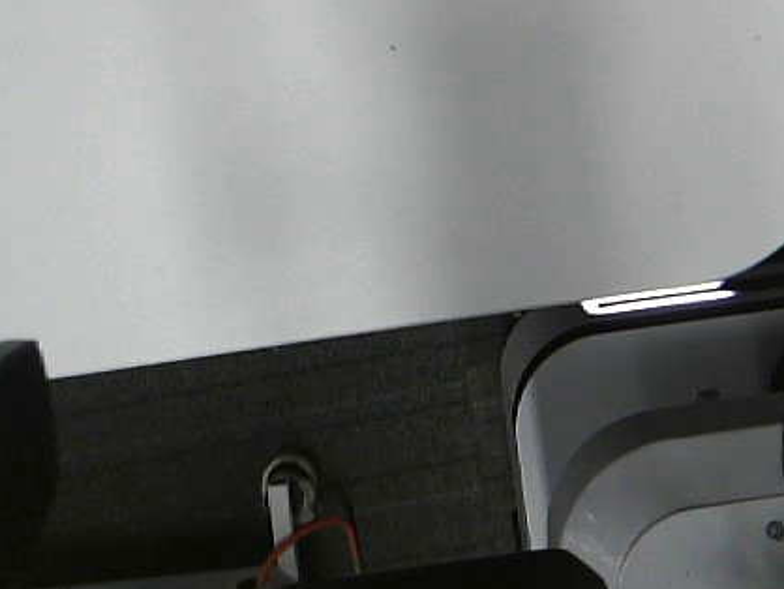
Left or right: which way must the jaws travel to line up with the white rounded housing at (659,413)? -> right
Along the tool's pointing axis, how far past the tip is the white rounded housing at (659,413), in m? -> 0.267
